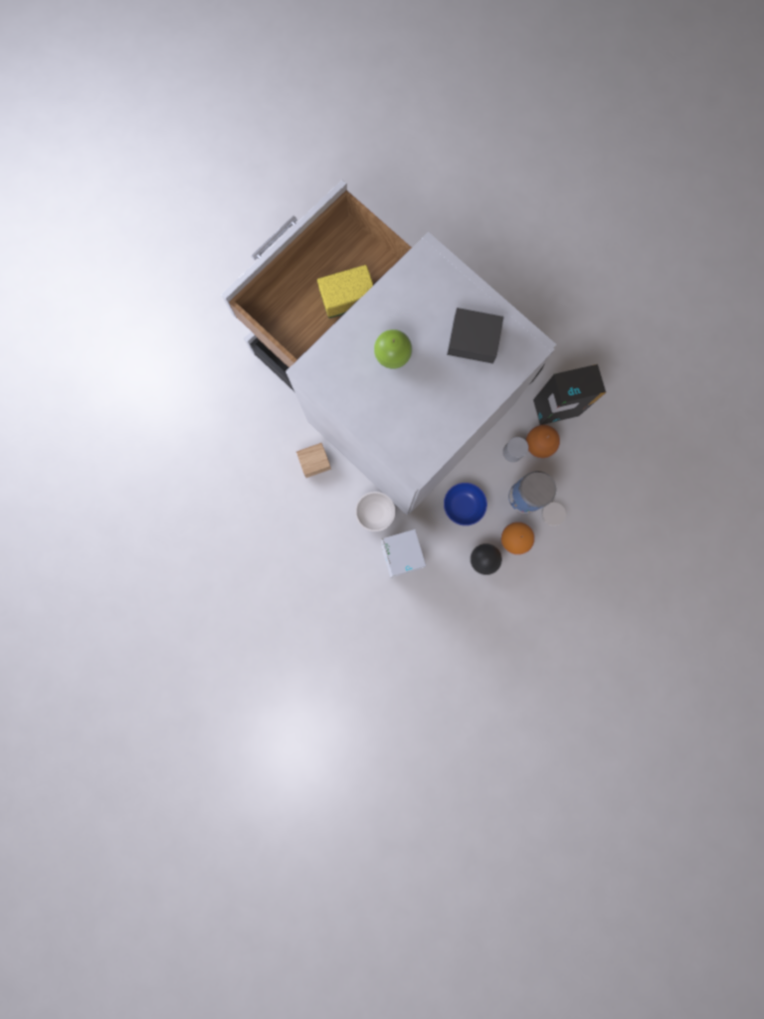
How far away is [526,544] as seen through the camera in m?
1.218

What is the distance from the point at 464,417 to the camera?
39.32 inches

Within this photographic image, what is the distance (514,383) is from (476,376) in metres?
0.067

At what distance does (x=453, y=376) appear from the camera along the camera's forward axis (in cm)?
100.8

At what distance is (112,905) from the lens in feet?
3.868

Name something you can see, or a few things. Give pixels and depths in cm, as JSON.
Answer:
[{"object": "ball", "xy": [485, 559], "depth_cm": 120.7}]

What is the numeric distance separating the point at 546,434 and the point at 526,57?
0.955 metres

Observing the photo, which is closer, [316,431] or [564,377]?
[564,377]

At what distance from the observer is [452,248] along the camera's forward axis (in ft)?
4.489

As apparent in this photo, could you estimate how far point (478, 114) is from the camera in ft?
4.639

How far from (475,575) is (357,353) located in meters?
0.537

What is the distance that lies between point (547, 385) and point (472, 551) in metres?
0.373

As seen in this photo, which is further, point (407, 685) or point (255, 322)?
point (407, 685)

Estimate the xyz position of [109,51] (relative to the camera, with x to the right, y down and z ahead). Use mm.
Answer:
(-657, -1105, 1433)

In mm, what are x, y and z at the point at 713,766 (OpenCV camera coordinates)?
(681, 528, 1218)

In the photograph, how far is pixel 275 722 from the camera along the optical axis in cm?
122.7

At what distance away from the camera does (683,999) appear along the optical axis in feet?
3.806

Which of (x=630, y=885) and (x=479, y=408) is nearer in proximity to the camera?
(x=479, y=408)
